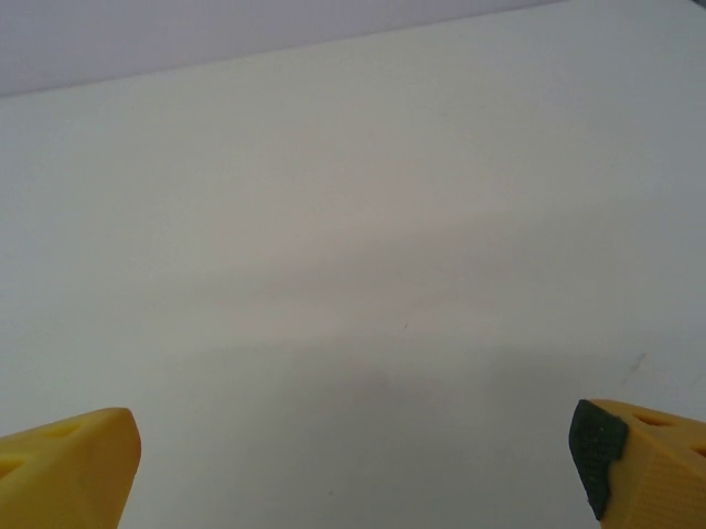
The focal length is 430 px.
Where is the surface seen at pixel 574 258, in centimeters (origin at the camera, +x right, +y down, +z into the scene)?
(9.9, -0.2, 19.4)

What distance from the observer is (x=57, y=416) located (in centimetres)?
17.6

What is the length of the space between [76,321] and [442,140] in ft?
0.736

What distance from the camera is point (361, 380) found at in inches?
6.66

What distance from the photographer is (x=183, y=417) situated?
0.553ft

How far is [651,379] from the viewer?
0.154 metres

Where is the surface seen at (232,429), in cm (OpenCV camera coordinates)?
(-4.7, 6.3, 16.3)

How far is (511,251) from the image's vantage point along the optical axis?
0.661 ft

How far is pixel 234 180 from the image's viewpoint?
26.7cm

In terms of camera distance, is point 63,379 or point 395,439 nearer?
point 395,439

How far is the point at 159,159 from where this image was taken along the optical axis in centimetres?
29.5

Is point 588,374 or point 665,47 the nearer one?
point 588,374

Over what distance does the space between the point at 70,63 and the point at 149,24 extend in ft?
0.301

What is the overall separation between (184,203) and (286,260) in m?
0.087

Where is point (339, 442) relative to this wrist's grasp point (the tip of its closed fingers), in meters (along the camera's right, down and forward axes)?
(-0.007, 0.029, 0.061)

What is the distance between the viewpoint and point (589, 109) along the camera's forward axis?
0.267 meters

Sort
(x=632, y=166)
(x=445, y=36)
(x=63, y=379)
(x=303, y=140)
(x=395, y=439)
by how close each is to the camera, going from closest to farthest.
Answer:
(x=395, y=439), (x=63, y=379), (x=632, y=166), (x=303, y=140), (x=445, y=36)

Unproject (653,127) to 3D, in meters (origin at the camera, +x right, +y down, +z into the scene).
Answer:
(0.173, -0.079, 0.248)

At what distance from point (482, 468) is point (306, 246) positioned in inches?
5.10

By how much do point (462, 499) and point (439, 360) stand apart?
0.050 meters

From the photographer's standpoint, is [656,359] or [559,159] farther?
[559,159]

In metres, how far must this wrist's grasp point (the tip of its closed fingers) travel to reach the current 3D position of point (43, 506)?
0.057

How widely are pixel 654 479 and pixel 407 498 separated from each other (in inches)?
3.42

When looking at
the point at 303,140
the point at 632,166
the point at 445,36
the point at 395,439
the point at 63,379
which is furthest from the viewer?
the point at 445,36

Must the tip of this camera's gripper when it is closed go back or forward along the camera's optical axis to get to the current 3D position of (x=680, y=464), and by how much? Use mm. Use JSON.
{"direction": "back", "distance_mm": 28}

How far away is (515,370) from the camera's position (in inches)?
6.44

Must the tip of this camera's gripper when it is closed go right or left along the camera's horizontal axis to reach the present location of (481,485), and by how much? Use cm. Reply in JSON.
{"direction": "right", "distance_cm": 4.0}
